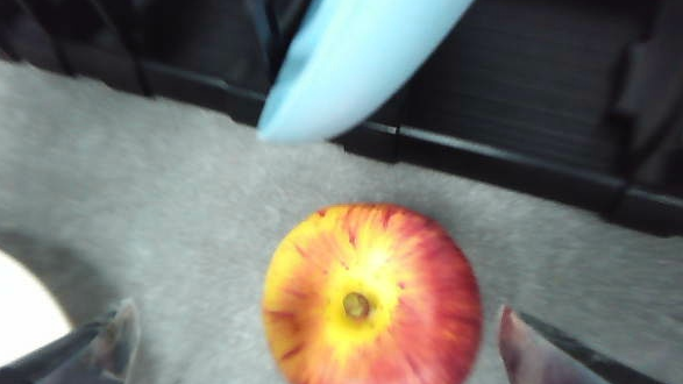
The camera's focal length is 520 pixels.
Lateral offset direction of the apple relative to the TCP: left or right?
Answer: Right
